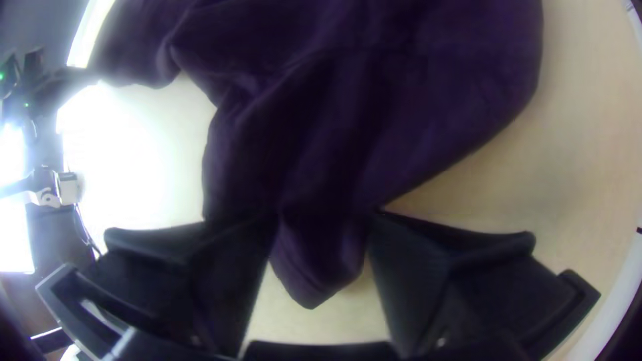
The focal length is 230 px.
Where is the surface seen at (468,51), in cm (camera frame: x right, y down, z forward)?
(7.7, -5.3, 9.4)

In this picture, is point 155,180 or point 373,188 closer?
point 373,188

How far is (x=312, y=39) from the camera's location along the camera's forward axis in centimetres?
11.2

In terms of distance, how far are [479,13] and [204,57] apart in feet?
0.541

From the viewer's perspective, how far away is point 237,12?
11.7 centimetres

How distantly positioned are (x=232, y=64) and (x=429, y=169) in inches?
4.76

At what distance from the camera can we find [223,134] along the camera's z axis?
4.44 inches

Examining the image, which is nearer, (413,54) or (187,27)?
(413,54)

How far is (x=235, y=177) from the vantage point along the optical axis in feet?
0.374

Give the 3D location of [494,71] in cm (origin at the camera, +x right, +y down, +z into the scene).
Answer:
(8.9, -4.2, 8.8)

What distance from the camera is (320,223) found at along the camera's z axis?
10.9 centimetres

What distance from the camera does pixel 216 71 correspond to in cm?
12.1

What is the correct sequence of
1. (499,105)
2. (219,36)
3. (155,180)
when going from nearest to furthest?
(499,105), (219,36), (155,180)

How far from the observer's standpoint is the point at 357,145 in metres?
0.107

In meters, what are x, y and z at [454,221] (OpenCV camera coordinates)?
(0.072, 0.037, 0.105)

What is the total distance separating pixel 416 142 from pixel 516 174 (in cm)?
6.7

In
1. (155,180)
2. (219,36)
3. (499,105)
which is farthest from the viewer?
(155,180)

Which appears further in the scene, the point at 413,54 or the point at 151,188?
the point at 151,188

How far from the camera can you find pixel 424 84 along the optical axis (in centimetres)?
10.2

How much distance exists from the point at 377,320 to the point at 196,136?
18.1 centimetres

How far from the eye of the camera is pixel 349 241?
4.13 inches

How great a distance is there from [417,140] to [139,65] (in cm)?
22.7
